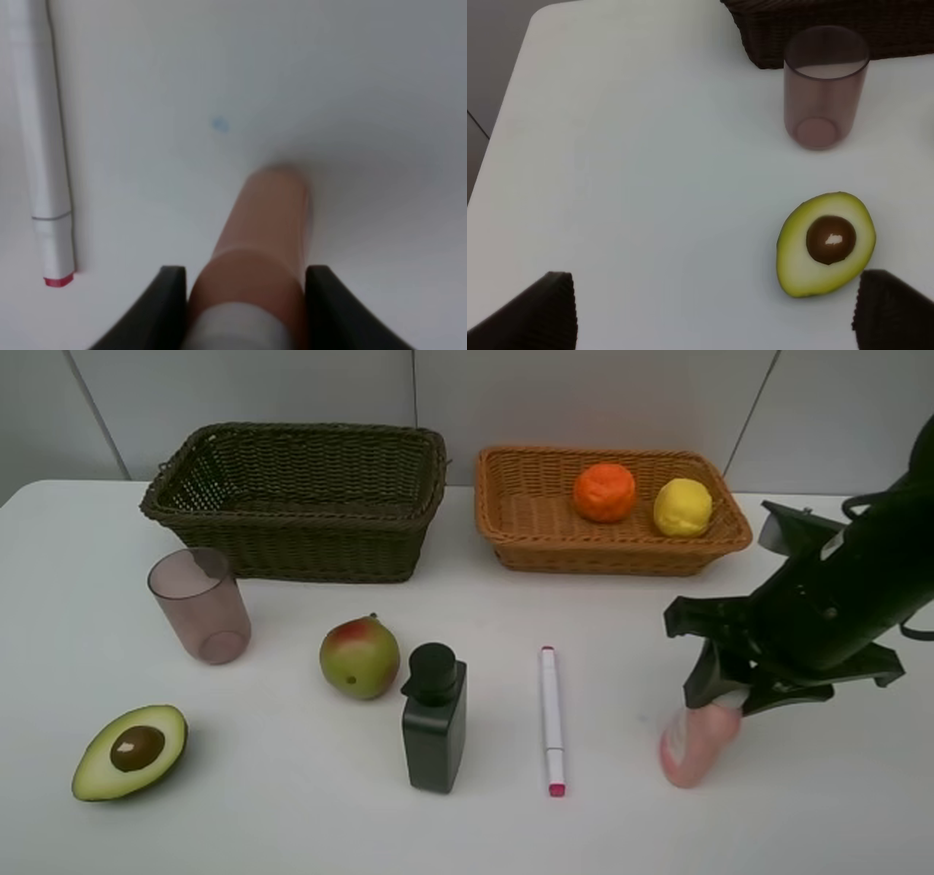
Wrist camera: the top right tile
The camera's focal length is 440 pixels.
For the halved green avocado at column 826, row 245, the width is 7 centimetres.
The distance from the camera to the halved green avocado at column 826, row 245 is 29 centimetres.
